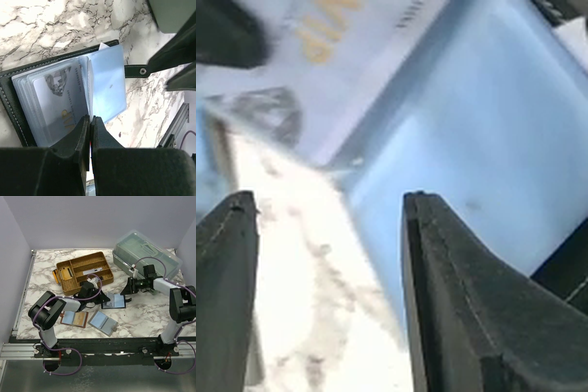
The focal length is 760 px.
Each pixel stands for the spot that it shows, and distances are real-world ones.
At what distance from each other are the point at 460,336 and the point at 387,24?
0.130 m

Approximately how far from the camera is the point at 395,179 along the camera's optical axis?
8.71 inches

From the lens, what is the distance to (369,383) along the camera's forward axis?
0.261 meters

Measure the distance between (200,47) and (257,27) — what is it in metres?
0.017

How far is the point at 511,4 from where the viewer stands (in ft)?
0.599

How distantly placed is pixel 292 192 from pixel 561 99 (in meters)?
0.129

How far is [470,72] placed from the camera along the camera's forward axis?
0.636 feet

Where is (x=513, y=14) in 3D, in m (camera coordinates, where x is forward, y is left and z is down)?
(0.182, -0.029, -0.044)

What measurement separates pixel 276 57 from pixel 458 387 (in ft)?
0.492

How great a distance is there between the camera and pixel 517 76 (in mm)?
184

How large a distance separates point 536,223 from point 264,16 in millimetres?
90

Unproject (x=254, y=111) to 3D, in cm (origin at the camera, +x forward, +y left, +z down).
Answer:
(23.1, 4.2, -2.6)

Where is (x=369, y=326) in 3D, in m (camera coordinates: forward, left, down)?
(0.257, 0.008, 0.043)

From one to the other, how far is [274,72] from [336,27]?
0.089 ft

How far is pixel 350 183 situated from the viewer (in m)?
0.241

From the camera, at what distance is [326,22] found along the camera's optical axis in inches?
7.88

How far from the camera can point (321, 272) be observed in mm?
271

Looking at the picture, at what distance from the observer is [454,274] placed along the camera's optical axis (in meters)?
0.102
